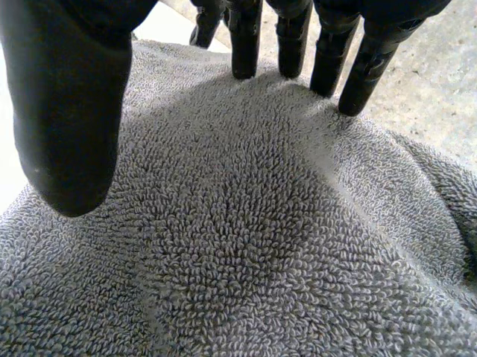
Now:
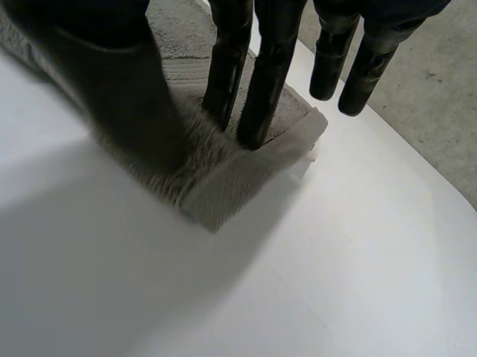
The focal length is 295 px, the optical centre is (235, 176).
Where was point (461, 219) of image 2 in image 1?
out of view
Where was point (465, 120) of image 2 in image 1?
out of view
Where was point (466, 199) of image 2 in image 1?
out of view
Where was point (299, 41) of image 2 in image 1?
[375, 154]
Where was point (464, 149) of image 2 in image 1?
out of view
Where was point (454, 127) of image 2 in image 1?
out of view
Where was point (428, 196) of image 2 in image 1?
out of view
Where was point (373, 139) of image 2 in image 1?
out of view
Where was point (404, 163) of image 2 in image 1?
out of view
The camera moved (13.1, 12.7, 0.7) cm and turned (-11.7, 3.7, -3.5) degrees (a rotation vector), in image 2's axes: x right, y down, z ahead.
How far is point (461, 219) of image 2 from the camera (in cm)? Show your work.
Same point in image 1: out of view, so can't triangulate
Depth by eye ≈ 46.7 cm
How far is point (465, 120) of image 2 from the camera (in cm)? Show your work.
Same point in image 1: out of view, so can't triangulate
Depth by eye ≈ 51.8 cm
